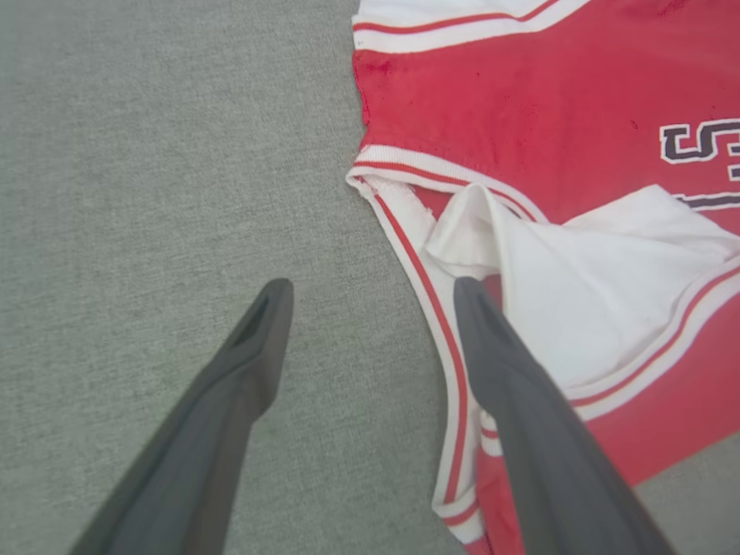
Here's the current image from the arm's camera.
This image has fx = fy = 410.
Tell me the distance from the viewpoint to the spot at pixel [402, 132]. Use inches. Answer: about 7.4 inches
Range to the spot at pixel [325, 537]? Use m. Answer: about 0.158 meters
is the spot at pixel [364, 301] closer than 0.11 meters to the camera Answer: no
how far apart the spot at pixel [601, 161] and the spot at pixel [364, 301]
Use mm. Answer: about 139 millimeters
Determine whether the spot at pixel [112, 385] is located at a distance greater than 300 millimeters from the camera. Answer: no
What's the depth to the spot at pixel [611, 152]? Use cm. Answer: about 19.9 centimeters
